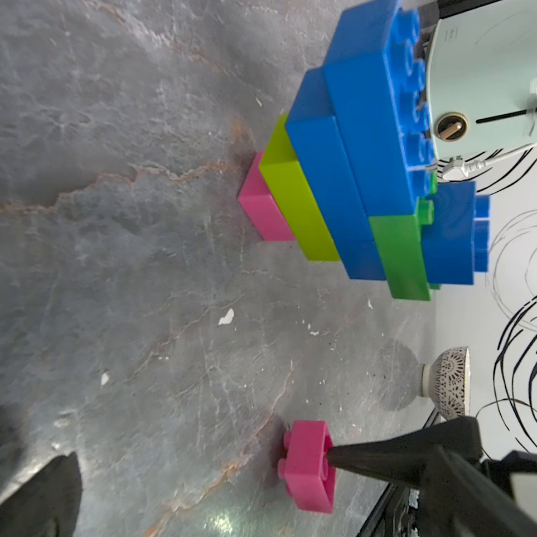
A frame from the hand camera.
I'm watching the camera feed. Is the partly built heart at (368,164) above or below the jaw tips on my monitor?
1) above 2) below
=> 1) above
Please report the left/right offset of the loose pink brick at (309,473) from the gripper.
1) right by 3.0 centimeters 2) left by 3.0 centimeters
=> 1) right by 3.0 centimeters
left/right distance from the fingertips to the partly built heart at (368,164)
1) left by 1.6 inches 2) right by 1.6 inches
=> 2) right by 1.6 inches
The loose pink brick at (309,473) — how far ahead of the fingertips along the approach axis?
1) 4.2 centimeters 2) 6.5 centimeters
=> 2) 6.5 centimeters
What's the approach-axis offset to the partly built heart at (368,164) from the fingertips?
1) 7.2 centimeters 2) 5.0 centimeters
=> 1) 7.2 centimeters
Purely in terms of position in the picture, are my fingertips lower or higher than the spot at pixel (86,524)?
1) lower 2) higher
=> 2) higher
